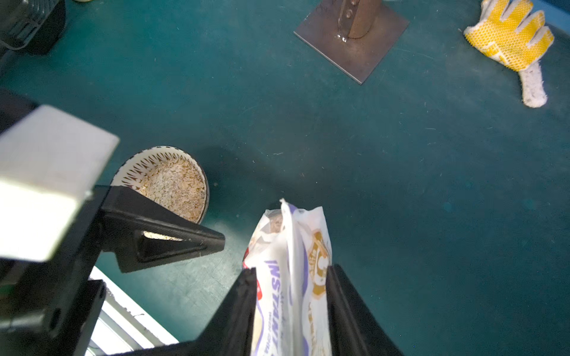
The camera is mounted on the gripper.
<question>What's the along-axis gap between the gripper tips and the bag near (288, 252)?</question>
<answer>around 24 mm</answer>
